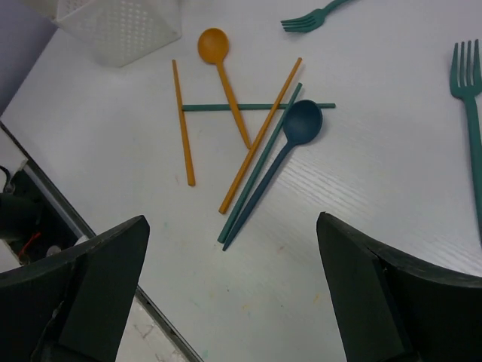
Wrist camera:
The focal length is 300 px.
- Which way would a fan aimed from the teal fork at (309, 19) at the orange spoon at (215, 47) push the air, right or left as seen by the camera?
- Left.
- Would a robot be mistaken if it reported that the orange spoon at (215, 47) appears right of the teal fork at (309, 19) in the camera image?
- Yes.
